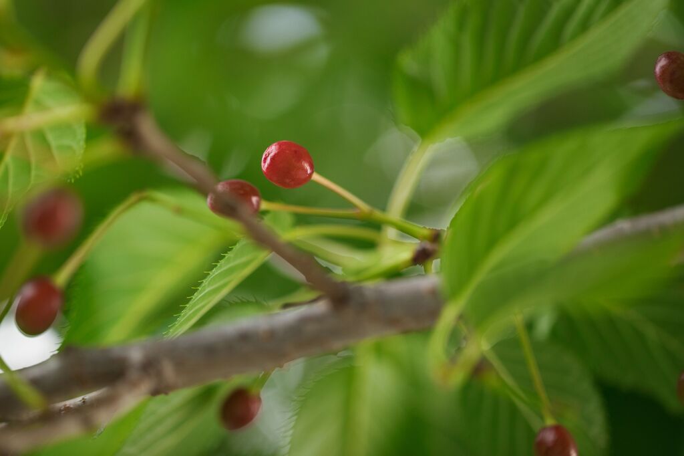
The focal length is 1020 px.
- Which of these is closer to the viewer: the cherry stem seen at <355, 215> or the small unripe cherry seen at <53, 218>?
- The small unripe cherry
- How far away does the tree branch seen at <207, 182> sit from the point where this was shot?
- 14.3 centimeters
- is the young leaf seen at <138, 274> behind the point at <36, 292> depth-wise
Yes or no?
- Yes
